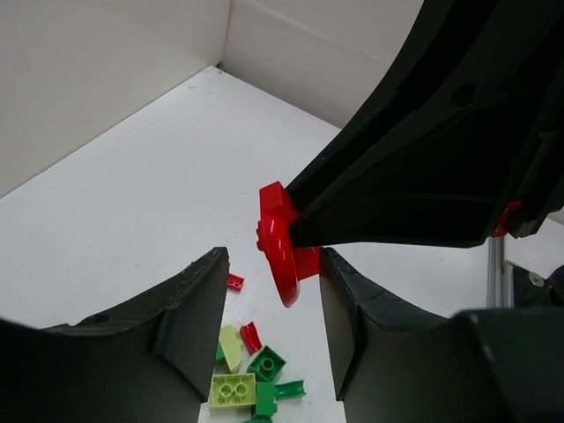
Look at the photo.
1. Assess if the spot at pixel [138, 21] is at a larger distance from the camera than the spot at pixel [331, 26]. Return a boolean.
False
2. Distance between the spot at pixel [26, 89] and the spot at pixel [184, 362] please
Approx. 18.5 inches
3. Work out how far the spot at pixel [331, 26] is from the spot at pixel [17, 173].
Approx. 23.8 inches
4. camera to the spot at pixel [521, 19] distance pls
Approx. 3.8 inches
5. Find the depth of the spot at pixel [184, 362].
Approx. 3.6 inches
